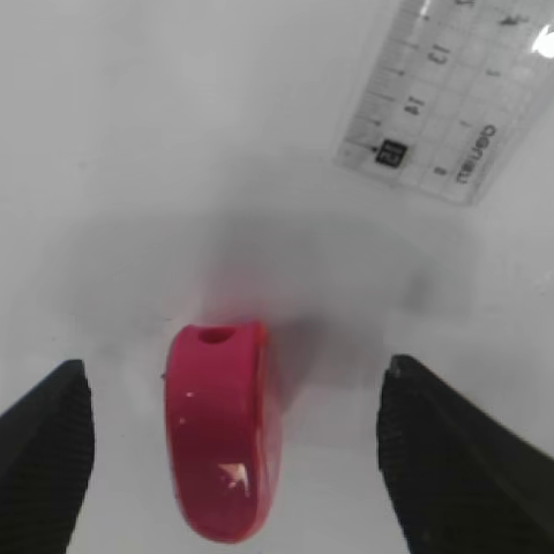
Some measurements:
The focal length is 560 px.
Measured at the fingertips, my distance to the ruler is 7.7cm.
